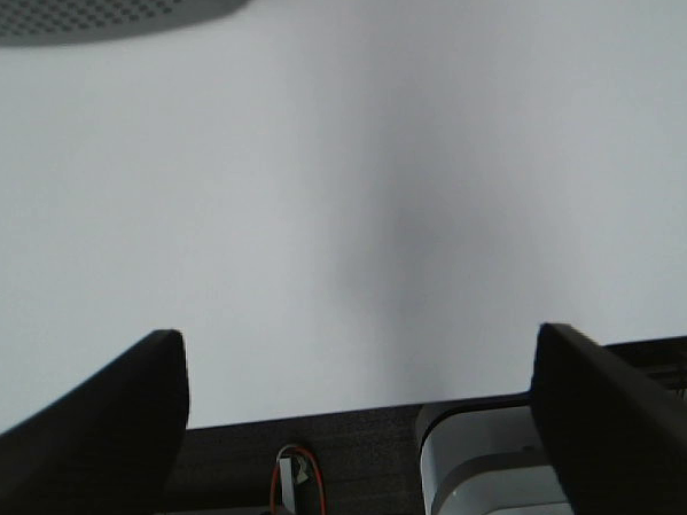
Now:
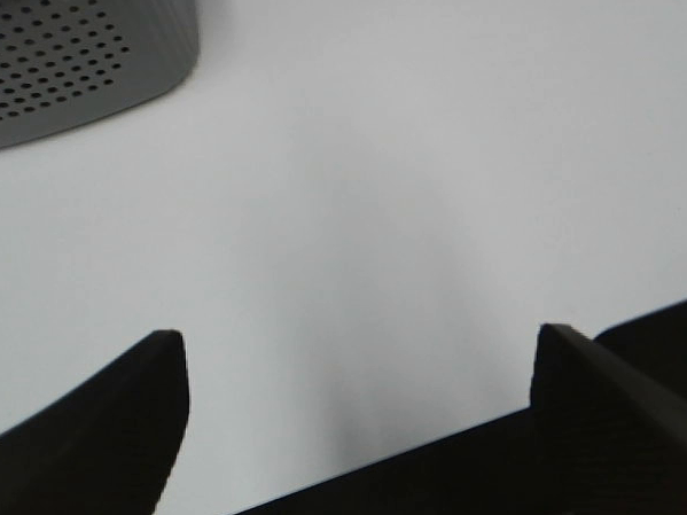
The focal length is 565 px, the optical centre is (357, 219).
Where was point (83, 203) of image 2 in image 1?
[132, 128]
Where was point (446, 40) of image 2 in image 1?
[531, 14]
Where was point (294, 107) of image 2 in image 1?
[353, 63]
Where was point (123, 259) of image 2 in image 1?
[169, 195]
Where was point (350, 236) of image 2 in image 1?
[383, 218]
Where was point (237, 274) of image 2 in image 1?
[273, 233]
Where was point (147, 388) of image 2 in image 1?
on the gripper
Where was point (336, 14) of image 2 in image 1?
out of view
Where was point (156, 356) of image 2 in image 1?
on the gripper
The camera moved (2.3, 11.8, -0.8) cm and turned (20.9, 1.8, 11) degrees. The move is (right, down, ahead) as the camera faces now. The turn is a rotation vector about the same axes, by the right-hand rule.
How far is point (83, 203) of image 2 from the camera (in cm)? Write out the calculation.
In image 1: (132, 128)
Lens distortion: small
Corrected for the turn = (132, 128) rotated by (-20.9, -1.8, -11) degrees = (112, 384)
Disparity in y = 384 - 203 = 181 px
Pixels from centre = 384 - 219 = 165 px
Depth = (focal length × move down - pixels from centre × move ahead) / disparity = (565 × 11.8 - 165 × (-0.8)) / 181 = (6667 - (-132)) / 181 = 6799 / 181 = 37.6 cm
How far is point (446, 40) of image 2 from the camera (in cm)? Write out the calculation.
In image 1: (531, 14)
Lens distortion: small
Corrected for the turn = (531, 14) rotated by (-20.9, -1.8, -11) degrees = (481, 203)
Disparity in y = 203 - 40 = 163 px
Pixels from centre = 203 - 219 = -16 px
Depth = (focal length × move down - pixels from centre × move ahead) / disparity = (565 × 11.8 - (-16) × (-0.8)) / 163 = (6667 - 12.8) / 163 = 6654.2 / 163 = 40.8 cm
